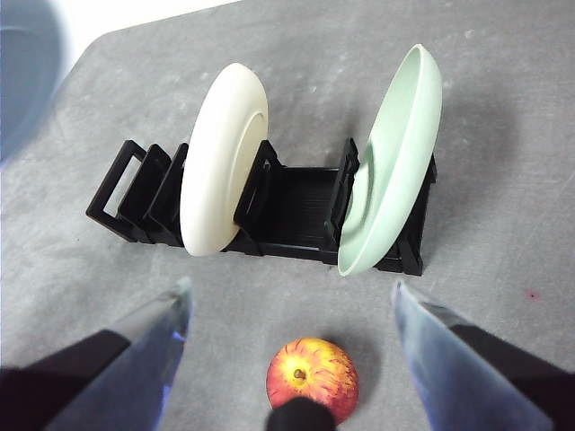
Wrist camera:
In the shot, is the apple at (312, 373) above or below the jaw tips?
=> below
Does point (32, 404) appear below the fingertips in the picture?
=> yes
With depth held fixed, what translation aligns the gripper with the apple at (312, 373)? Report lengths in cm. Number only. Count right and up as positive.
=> [+1.4, -15.8]
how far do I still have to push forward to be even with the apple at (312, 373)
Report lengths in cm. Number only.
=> 13.4
